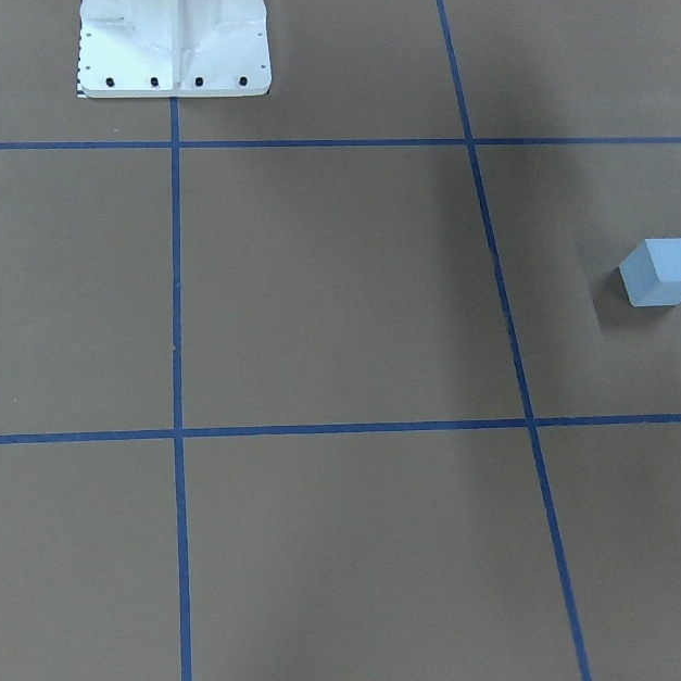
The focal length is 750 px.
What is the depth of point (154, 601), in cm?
76.1
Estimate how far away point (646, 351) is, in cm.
90.7
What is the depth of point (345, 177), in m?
0.989
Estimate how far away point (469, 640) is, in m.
0.758
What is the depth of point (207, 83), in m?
1.021
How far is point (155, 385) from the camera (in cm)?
85.4
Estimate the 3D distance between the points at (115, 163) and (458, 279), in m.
0.462
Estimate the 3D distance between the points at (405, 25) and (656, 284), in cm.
52.3
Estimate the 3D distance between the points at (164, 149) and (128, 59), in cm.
15.0
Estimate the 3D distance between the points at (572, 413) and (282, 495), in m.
0.355
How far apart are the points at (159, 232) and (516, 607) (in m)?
0.583
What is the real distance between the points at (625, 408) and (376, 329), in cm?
30.2
